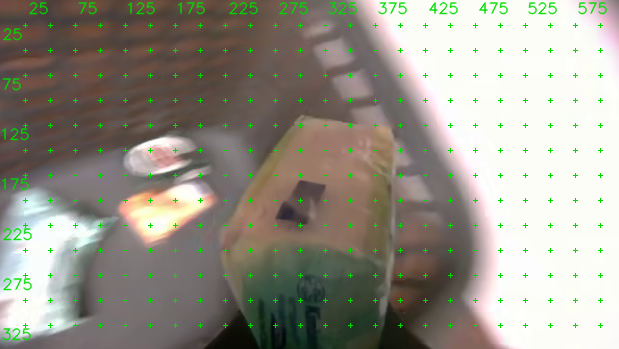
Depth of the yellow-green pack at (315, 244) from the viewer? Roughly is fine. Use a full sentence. The distance from the camera to the yellow-green pack at (315, 244) is 0.06 metres.
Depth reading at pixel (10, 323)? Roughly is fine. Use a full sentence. In camera coordinates, pixel (10, 323) has a depth of 0.26 metres.
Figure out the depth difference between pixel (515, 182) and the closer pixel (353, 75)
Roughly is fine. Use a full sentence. Pixel (515, 182) is more remote from the camera than pixel (353, 75) by 0.22 metres.
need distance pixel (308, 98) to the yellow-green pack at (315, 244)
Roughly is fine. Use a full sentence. The Euclidean distance from pixel (308, 98) to the yellow-green pack at (315, 244) measures 0.28 metres.
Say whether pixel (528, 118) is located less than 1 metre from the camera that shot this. Yep
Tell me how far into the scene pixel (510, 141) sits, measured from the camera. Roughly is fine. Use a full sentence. The depth of pixel (510, 141) is 0.48 metres.
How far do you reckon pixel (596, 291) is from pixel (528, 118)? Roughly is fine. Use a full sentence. From pixel (596, 291) to pixel (528, 118) it is 0.28 metres.
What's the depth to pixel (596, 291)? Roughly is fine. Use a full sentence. The z-distance from the camera to pixel (596, 291) is 0.47 metres.
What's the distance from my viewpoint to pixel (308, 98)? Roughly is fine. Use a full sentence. The distance between the lens and pixel (308, 98) is 0.32 metres.
